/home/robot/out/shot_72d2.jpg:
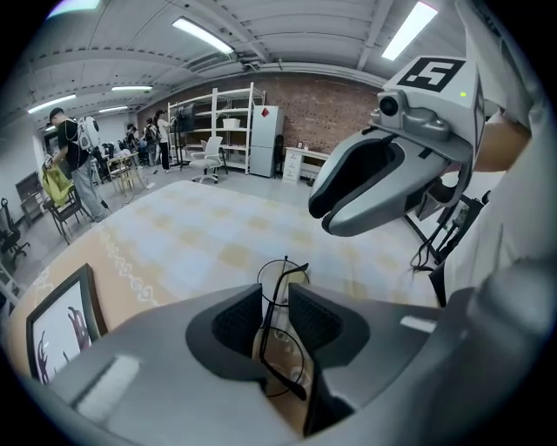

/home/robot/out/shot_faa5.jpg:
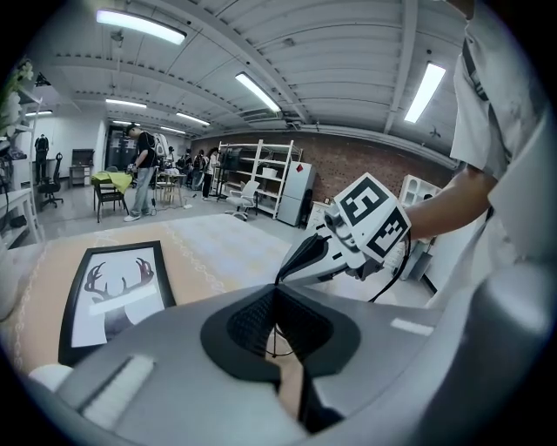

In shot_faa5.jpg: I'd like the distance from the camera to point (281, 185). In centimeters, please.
Point (281, 185) sits about 312.5 cm away.
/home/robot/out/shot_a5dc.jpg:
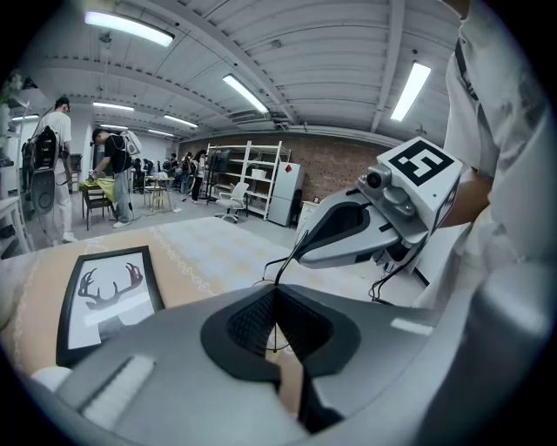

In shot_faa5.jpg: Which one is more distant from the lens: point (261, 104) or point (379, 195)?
Point (261, 104), by depth.
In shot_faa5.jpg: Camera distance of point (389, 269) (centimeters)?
It's roughly 188.8 cm from the lens.
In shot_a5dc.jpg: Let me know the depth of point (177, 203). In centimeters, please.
It's 306.7 cm away.
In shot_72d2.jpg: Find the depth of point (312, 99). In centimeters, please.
It's about 219.0 cm away.
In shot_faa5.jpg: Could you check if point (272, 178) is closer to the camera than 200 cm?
No.
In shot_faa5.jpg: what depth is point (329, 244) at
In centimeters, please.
Its depth is about 18.0 cm.
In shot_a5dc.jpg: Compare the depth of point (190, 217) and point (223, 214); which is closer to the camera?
Point (190, 217).
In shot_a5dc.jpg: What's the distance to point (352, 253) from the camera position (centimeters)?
It's roughly 11.0 cm from the lens.
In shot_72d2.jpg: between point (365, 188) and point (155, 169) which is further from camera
Point (155, 169) lies farther out.
